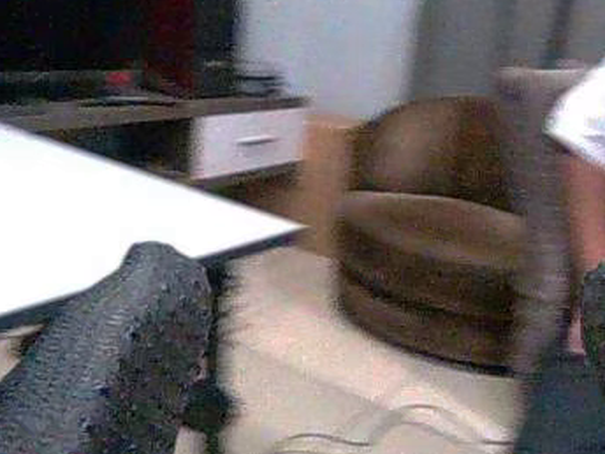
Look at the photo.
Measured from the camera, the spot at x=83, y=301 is 8.6 centimeters away.
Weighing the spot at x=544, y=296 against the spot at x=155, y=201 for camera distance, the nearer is the spot at x=155, y=201.
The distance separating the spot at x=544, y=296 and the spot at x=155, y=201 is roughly 56.0 centimeters.
